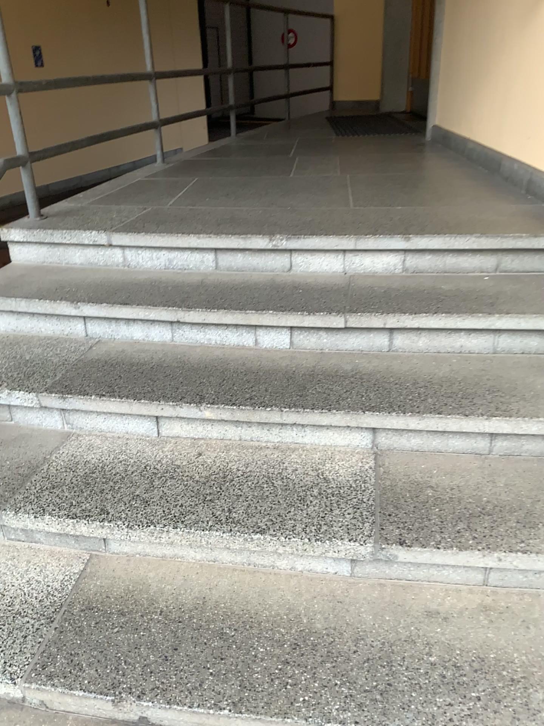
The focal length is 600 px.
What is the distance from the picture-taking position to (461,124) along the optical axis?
10.7 feet

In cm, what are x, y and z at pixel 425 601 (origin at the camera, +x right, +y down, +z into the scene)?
(34, 55, 134)

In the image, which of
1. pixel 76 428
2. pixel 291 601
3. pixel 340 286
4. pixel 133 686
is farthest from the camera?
pixel 340 286

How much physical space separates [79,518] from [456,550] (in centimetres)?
88

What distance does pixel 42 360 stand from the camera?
189 centimetres

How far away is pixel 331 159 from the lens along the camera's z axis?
361 centimetres

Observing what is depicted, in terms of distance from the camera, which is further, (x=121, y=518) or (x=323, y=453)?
(x=323, y=453)

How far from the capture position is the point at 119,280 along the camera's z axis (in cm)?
210

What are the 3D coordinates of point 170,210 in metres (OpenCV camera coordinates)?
(-0.41, -0.59, 2.46)

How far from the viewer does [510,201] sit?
240cm

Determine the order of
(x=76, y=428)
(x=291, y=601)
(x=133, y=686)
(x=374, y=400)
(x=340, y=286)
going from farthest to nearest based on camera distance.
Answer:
(x=340, y=286) > (x=76, y=428) > (x=374, y=400) > (x=291, y=601) > (x=133, y=686)

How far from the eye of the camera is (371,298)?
1.82 meters

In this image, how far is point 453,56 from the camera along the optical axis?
3.40m

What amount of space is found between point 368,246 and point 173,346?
73cm

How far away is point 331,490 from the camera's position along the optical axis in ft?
4.91

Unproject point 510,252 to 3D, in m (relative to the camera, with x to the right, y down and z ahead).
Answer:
(0.79, -0.34, 2.00)

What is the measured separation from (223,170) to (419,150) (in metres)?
1.34

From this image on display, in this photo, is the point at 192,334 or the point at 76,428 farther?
the point at 192,334

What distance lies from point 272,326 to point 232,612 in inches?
33.7

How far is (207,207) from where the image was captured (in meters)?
2.44

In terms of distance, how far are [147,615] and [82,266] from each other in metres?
1.33

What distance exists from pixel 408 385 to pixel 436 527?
44 cm
